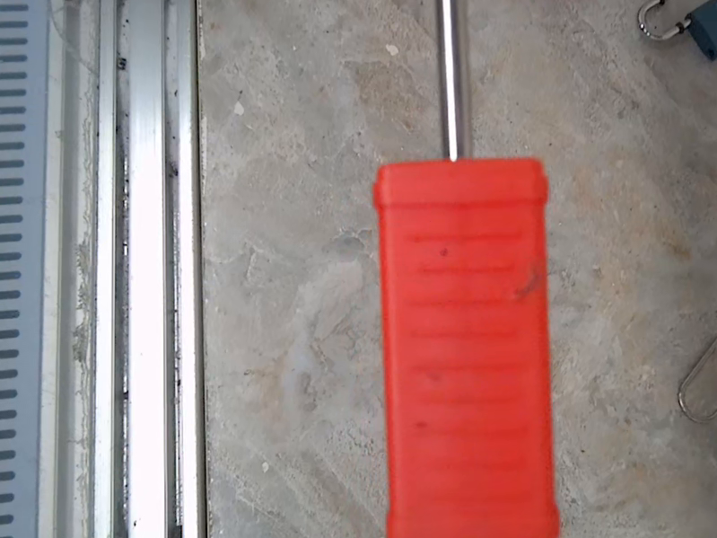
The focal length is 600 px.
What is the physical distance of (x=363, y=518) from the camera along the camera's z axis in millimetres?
372

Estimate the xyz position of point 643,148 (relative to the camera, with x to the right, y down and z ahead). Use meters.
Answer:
(0.205, -0.079, 0.406)

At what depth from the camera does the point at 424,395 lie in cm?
6.8

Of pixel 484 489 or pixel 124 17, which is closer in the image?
pixel 484 489

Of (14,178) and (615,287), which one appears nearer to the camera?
(615,287)

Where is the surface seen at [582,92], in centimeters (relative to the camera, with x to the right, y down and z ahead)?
(16.2, -11.8, 41.6)

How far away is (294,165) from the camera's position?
41.6 cm

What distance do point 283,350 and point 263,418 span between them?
0.132 ft

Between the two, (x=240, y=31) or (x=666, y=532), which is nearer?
(x=666, y=532)

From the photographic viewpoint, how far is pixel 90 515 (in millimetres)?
378

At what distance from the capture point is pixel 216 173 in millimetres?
418

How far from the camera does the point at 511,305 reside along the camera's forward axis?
0.067m

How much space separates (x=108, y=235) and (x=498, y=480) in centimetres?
38.5

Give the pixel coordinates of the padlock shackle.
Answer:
(449, 78)

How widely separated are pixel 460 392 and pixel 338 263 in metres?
0.336

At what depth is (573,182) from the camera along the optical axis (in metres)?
0.404

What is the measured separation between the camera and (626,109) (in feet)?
1.353

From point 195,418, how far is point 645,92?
0.368 metres
